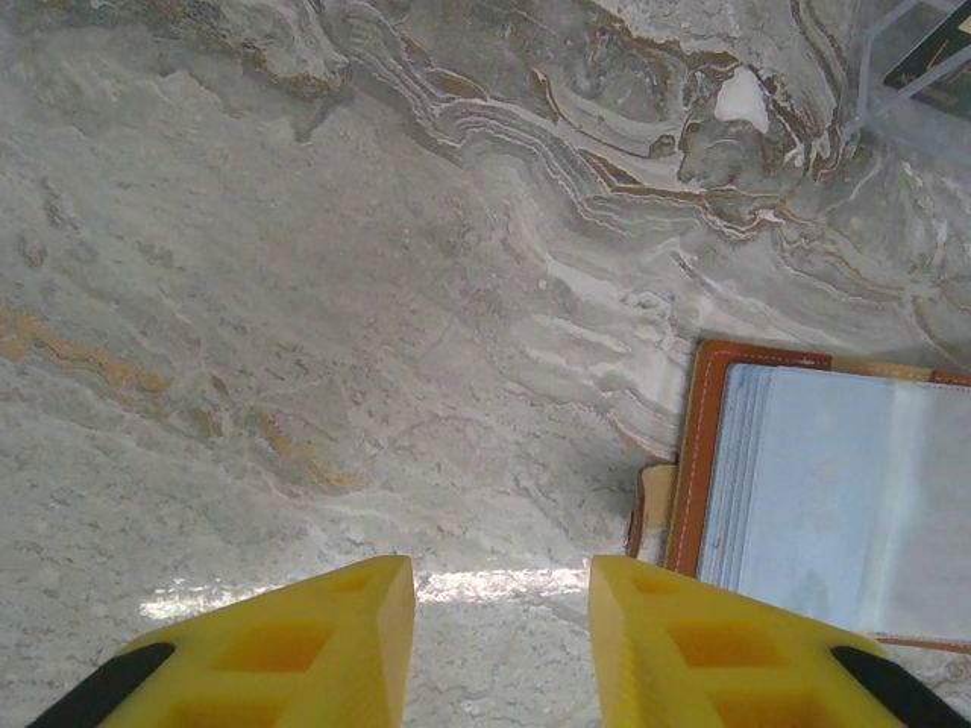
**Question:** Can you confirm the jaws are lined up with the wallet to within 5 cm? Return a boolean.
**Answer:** False

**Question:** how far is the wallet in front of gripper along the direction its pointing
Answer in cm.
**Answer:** 9.4 cm from the fingertips.

